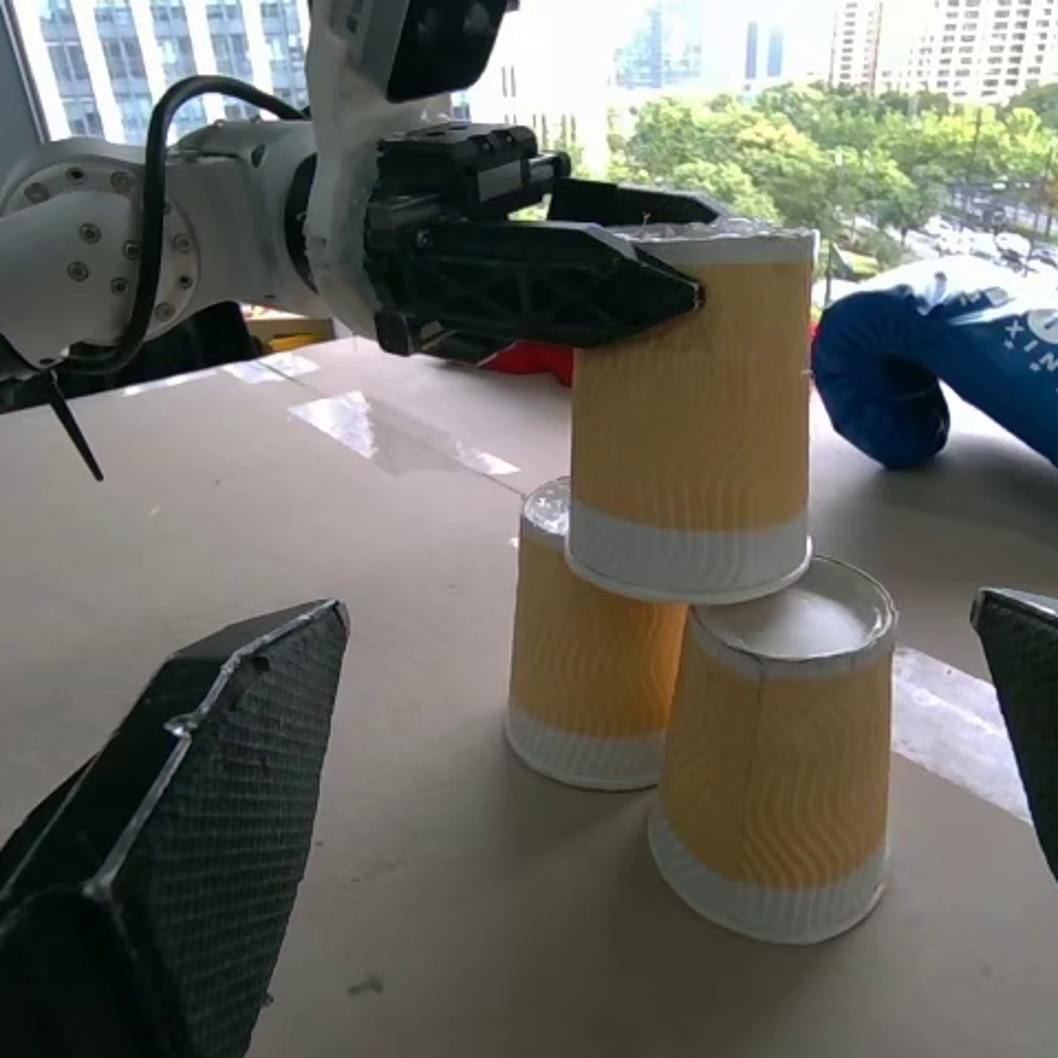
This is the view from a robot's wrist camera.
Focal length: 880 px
Q: Longest side of the cups — how long, in centimetres?
A: 8.8 centimetres
Q: gripper aperture needed for the cups, in centimetres?
A: 5.8 centimetres
Q: What depth does the camera see the cups at, in centimetres?
A: 21.7 centimetres
